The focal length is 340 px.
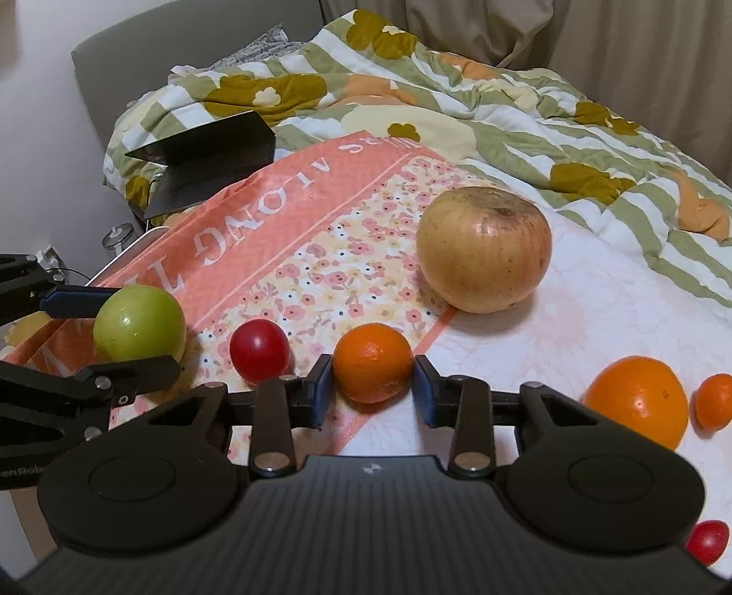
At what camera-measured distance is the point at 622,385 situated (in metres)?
0.115

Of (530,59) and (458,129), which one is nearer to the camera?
(458,129)

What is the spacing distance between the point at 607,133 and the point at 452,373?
958 mm

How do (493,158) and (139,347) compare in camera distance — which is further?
(493,158)

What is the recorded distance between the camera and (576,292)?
19.6 centimetres

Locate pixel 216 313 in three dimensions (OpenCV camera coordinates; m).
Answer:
(-0.096, 0.020, 0.198)

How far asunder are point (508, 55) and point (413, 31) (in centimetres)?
39.6

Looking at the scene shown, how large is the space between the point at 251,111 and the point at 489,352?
0.587 meters

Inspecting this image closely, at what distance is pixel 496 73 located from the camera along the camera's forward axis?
861 millimetres

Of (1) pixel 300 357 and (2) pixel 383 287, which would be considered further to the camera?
(2) pixel 383 287

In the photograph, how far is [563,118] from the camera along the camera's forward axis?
779mm

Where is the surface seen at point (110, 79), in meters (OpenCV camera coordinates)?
(-0.826, -0.638, 0.696)

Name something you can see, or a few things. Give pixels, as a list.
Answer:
- red fruit [706, 542]

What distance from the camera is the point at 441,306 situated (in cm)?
19.6

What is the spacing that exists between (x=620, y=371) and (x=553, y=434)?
0.314 ft

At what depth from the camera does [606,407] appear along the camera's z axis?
0.379ft

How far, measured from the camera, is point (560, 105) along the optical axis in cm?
78.3

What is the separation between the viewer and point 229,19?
0.927 meters
